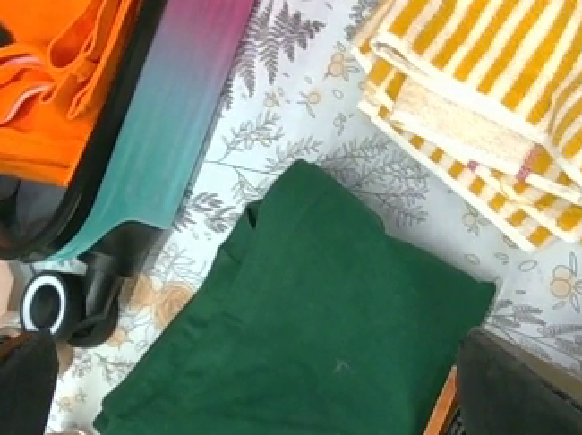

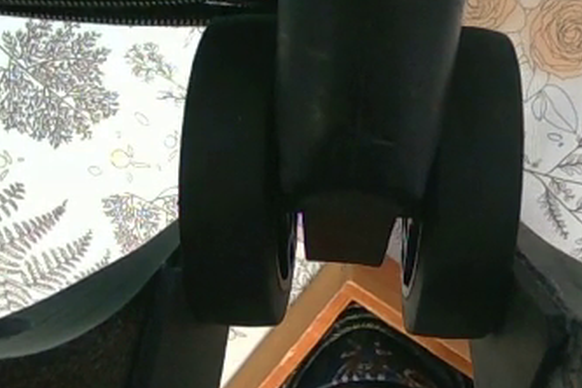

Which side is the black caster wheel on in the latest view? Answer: right
